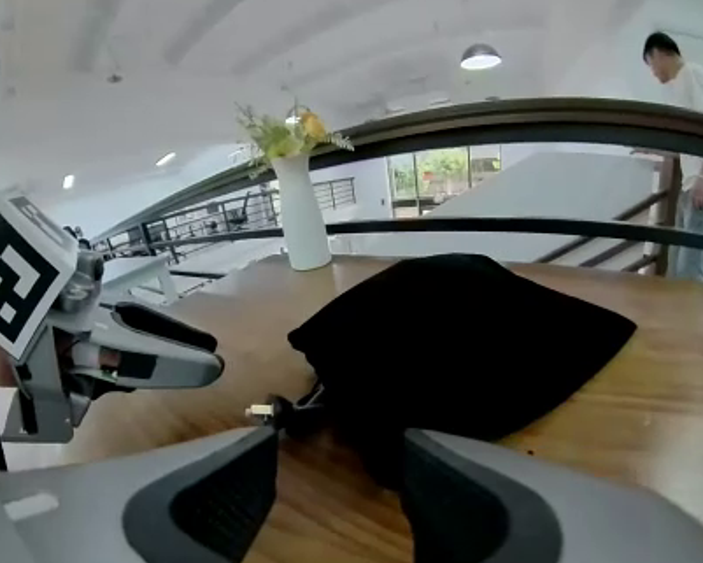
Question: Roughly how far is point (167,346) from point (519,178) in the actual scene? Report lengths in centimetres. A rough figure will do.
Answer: 206 cm.

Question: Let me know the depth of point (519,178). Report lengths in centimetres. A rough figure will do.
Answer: 160 cm.

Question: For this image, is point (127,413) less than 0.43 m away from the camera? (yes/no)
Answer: Yes.

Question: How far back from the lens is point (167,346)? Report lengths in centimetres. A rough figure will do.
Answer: 15 cm.

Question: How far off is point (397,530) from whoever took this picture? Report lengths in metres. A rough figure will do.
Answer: 0.11 m.

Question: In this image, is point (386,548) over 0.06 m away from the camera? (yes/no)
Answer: Yes.

